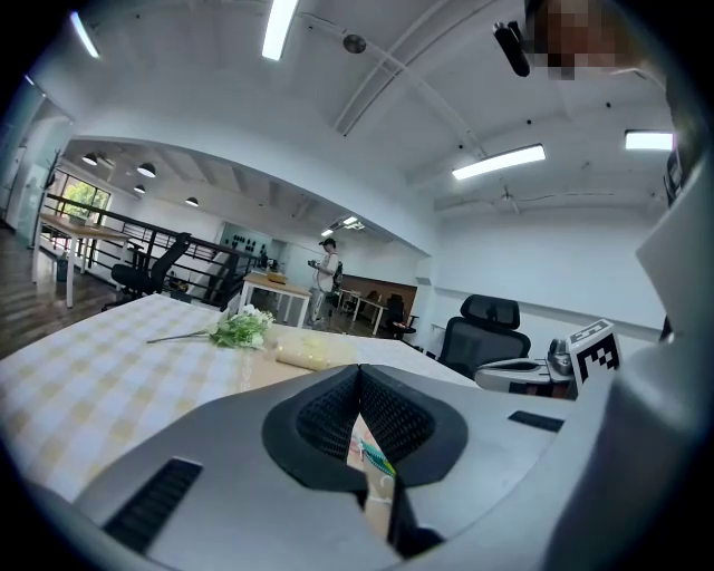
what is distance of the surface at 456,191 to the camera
approximately 2.95 m
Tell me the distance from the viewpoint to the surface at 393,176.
approximately 3.12 m
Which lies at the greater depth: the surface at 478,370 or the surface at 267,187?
the surface at 267,187
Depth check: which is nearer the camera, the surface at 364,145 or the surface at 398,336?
the surface at 364,145
